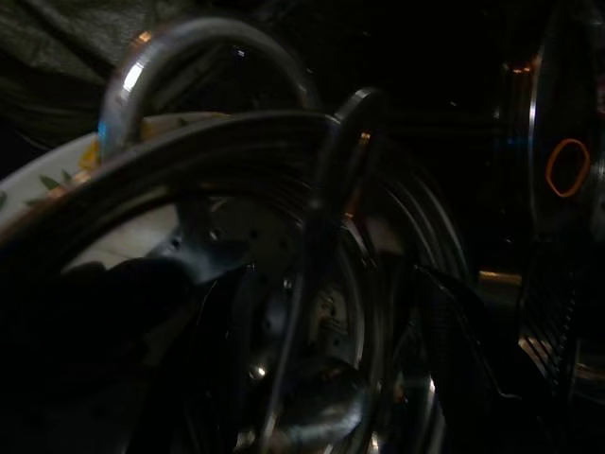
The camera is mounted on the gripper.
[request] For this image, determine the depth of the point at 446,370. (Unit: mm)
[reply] 88
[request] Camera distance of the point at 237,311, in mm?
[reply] 89
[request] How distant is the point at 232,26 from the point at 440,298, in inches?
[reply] 3.7
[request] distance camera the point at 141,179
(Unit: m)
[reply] 0.099
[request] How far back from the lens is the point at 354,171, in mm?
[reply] 127
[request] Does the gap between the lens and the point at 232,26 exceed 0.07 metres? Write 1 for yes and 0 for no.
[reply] 1
